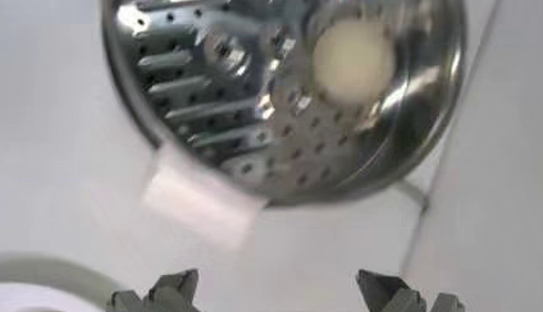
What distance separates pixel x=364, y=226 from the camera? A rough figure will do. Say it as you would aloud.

Fifty-six centimetres.

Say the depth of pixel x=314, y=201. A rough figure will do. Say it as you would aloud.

Thirty-one centimetres.

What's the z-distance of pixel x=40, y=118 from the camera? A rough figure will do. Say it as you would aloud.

Forty-five centimetres.

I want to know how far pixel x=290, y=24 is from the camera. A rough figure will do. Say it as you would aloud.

Forty centimetres.

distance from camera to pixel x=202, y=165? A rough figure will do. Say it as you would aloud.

Twenty-nine centimetres.

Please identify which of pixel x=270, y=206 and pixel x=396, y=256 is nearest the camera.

Pixel x=270, y=206.

